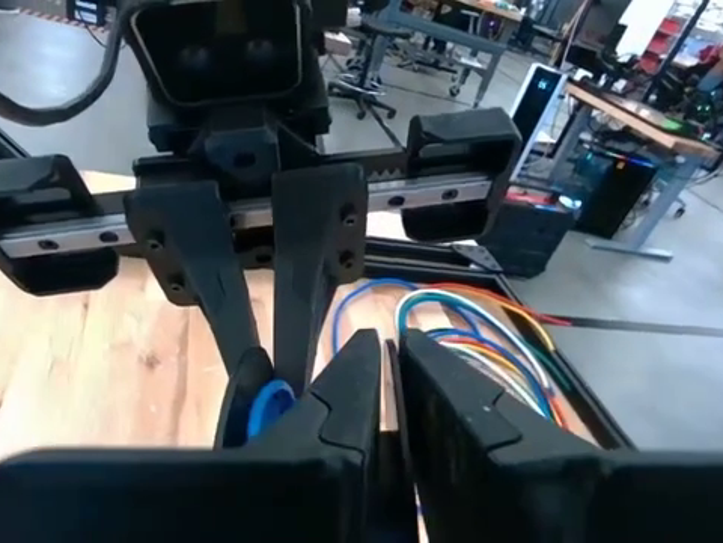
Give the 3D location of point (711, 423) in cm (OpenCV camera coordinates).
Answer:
(139.0, 60.1, 197.0)

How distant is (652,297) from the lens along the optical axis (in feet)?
8.944

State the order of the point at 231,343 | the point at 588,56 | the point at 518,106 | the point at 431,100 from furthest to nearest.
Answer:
the point at 431,100, the point at 588,56, the point at 518,106, the point at 231,343

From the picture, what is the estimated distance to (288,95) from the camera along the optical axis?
0.536 feet

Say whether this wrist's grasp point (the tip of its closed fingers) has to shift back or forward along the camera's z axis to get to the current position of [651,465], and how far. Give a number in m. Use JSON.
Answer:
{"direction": "back", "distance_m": 0.074}

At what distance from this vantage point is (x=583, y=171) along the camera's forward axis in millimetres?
3222

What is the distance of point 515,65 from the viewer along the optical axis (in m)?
4.663

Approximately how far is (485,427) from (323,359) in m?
0.432

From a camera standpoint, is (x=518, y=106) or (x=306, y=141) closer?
(x=306, y=141)

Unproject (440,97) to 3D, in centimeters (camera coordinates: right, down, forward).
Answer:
(73.3, -162.6, 453.8)

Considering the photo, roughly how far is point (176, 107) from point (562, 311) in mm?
2407

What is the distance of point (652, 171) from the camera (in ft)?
9.708

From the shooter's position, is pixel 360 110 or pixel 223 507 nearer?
pixel 223 507

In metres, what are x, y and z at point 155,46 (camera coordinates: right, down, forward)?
(-0.060, -0.066, 0.138)

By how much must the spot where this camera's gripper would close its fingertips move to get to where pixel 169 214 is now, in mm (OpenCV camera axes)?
(-65, -35, 35)

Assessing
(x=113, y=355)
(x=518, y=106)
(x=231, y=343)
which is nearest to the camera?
(x=231, y=343)

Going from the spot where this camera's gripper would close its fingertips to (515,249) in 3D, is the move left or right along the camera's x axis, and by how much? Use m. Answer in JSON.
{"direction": "right", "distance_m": 0.727}

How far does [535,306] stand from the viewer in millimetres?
2295

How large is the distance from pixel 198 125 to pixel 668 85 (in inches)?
143.75

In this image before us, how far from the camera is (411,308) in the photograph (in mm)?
598

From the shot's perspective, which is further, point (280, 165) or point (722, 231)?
point (722, 231)

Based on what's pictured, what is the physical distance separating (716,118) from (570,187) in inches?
33.43

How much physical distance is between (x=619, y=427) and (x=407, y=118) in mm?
3660

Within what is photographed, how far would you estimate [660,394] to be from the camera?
2026 millimetres

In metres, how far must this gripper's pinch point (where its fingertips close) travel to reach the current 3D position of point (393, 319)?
0.465

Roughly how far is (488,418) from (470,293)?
594mm

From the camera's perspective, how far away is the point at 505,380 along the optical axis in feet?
1.748
